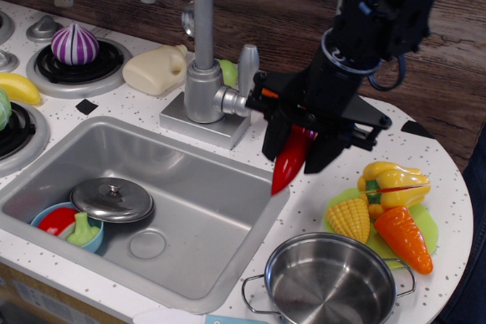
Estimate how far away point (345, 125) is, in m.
0.36
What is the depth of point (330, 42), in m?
0.32
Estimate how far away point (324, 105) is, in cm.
34.9
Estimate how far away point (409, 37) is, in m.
0.30
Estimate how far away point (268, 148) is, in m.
0.39
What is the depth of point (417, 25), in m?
0.29
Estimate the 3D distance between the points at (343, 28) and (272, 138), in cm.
9.9
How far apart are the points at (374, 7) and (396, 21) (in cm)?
1.9
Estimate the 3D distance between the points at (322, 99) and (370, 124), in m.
0.04
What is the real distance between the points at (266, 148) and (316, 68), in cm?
7.5
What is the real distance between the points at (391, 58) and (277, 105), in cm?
8.5
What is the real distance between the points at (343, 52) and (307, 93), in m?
0.04
